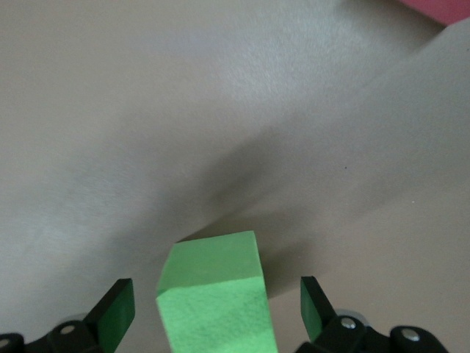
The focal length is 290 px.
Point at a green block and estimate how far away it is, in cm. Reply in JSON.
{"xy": [211, 294], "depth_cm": 14.3}
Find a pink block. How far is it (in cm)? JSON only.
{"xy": [448, 12], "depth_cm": 16.2}
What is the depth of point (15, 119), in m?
0.189
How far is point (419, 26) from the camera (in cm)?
17.4
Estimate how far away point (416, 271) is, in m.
0.213
